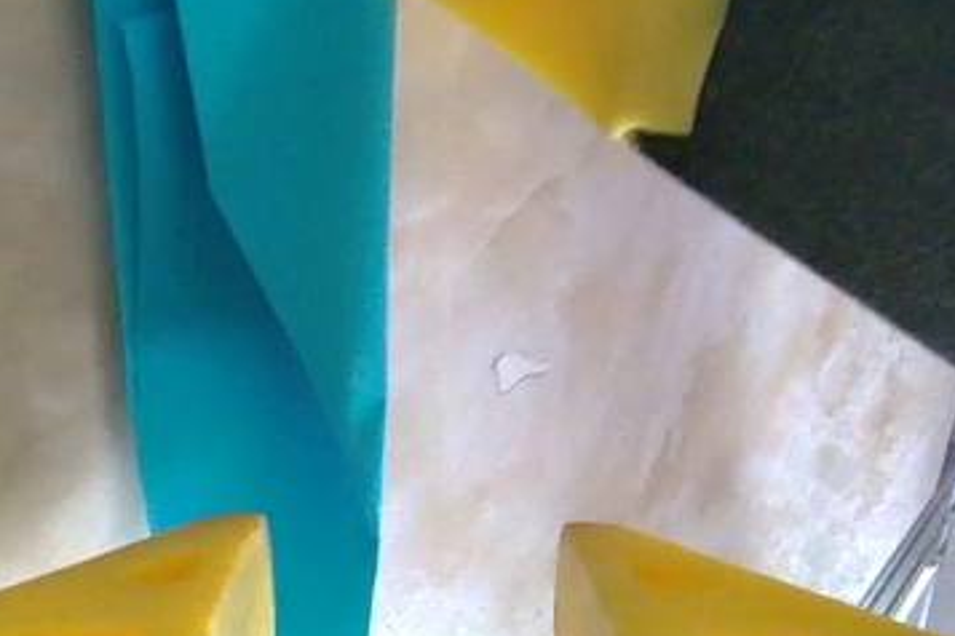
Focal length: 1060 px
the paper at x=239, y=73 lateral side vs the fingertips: left
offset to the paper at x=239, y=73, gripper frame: left by 17 mm, up by 39 mm, forward by 23 mm
